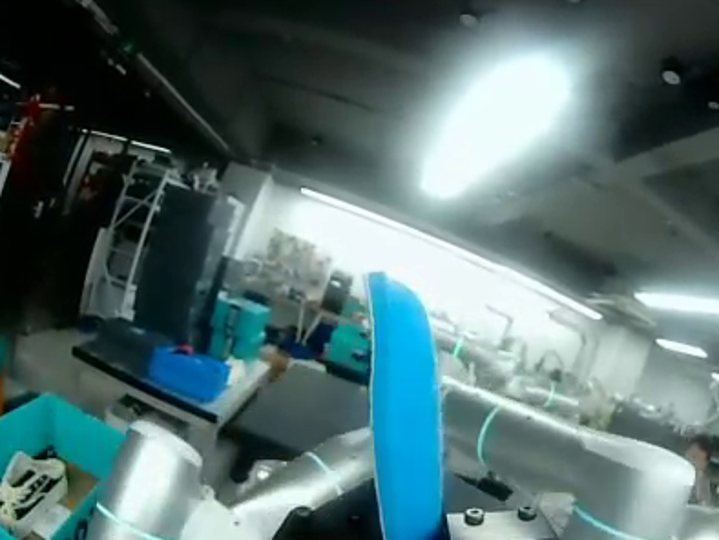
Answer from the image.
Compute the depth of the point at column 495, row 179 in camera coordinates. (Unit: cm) Maybe 440 centimeters.
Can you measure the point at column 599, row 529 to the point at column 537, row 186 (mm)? Approximately 4041 millimeters.
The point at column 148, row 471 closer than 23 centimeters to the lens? no
